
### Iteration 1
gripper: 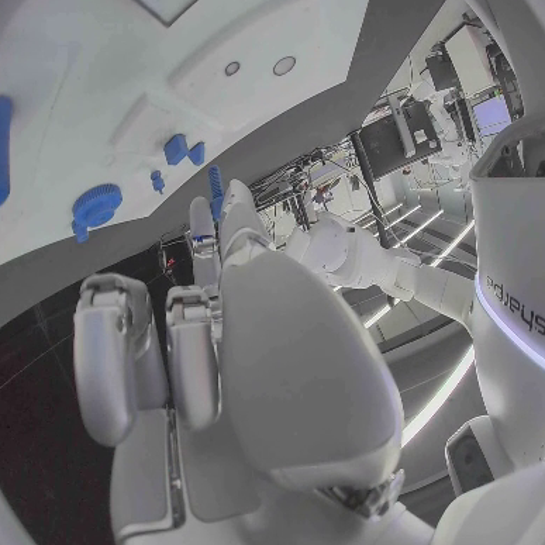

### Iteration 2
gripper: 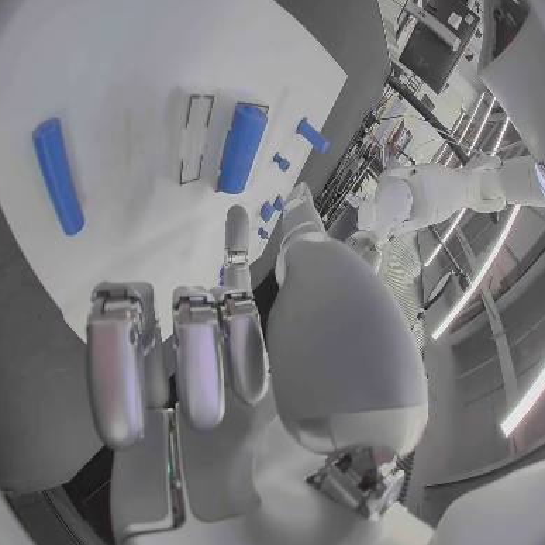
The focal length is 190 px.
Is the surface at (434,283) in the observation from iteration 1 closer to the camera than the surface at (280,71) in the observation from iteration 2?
No.
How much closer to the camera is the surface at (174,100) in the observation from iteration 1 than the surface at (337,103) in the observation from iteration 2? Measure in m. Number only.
0.168
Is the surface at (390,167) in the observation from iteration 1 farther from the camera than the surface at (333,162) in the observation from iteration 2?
Yes.
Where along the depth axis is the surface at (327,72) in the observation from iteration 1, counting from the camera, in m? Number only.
0.166
